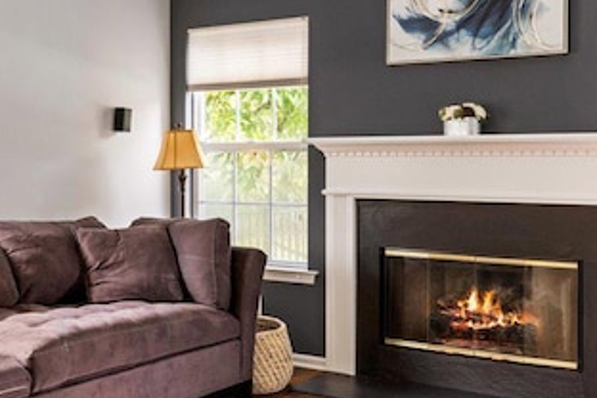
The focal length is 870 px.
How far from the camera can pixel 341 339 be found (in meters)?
4.93

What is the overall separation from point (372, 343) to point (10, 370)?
237 cm

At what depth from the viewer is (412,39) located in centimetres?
477

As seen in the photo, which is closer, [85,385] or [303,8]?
[85,385]

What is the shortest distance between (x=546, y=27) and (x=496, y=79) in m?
0.35

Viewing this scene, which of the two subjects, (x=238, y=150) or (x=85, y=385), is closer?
(x=85, y=385)

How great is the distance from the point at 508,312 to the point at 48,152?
257 centimetres

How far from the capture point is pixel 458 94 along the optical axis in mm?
4689

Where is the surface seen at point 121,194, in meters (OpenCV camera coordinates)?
(-1.08, -0.03, 5.24)

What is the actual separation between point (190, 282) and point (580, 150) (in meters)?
1.94

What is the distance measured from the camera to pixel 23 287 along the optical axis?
12.8 feet

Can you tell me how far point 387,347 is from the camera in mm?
4834

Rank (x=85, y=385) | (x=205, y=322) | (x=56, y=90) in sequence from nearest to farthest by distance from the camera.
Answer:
(x=85, y=385)
(x=205, y=322)
(x=56, y=90)

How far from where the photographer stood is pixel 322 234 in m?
5.10

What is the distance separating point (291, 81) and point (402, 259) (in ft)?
4.05

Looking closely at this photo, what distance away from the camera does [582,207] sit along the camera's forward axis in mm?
4307

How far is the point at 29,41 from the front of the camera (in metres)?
4.56

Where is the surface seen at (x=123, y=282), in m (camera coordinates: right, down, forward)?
(-0.83, 0.40, 4.09)

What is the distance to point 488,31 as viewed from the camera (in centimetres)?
456

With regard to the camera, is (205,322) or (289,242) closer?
(205,322)

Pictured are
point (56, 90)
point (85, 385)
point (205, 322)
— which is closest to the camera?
point (85, 385)

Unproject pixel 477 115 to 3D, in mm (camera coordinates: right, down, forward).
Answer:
(895, -423, 4534)

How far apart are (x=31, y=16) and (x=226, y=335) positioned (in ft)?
6.60
